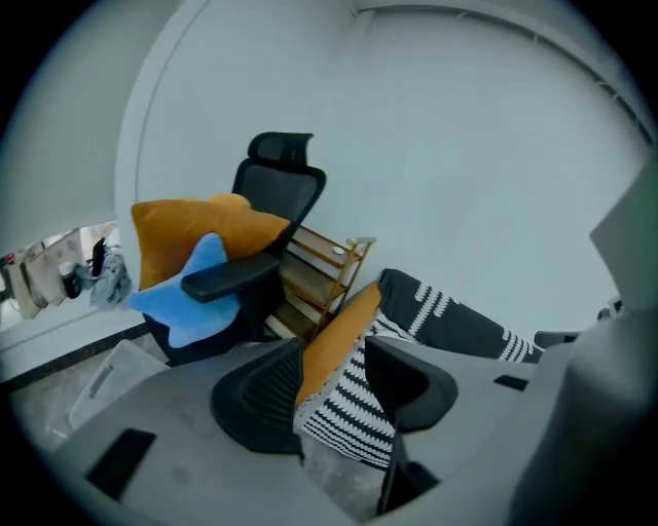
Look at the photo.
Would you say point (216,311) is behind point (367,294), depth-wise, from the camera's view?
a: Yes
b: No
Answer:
b
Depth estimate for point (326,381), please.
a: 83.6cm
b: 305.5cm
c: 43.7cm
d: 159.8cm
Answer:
c
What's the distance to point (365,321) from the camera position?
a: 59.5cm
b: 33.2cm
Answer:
a
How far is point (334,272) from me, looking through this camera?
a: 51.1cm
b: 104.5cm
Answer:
b
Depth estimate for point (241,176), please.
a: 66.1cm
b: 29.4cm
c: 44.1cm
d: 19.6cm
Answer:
a
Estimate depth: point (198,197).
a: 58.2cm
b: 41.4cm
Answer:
a
